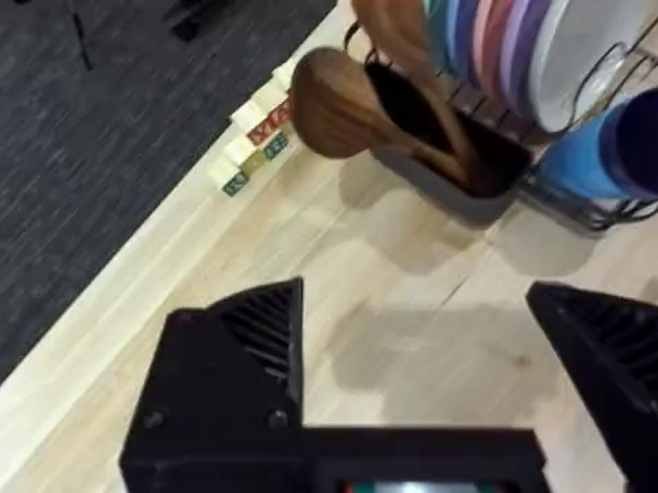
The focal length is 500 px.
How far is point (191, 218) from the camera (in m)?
0.562
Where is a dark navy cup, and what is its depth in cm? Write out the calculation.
Pixel: (642, 152)
Opposite edges: (629, 100), (629, 197)
Size in pixels = 197 - 100 = 97 px
Real size ~ 7.1 cm
Distance from the camera = focal length * real size / size in pixels = 500 * 7.1 / 97 = 36.6 cm
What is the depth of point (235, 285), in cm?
53.0
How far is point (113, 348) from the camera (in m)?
0.546
